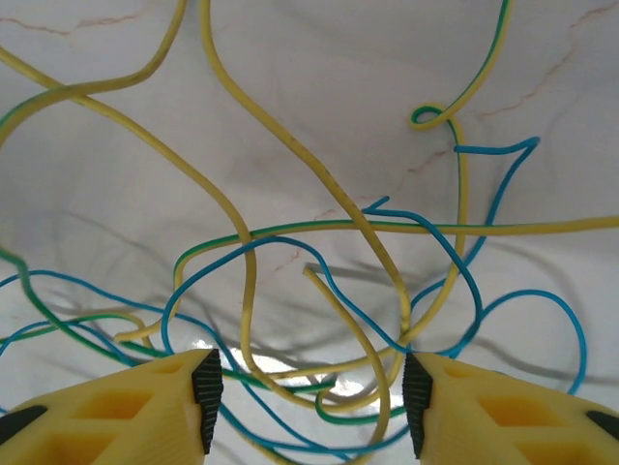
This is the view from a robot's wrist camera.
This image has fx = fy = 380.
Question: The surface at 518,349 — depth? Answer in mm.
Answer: Depth: 135 mm.

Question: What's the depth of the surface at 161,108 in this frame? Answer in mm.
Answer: Estimated at 145 mm.

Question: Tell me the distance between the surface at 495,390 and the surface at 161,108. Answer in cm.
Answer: 14.1 cm

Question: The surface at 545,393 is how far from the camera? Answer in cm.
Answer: Estimated at 7.0 cm.

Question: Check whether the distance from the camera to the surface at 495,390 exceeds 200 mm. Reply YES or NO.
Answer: NO.

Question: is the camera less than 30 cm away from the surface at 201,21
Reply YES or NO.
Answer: YES.

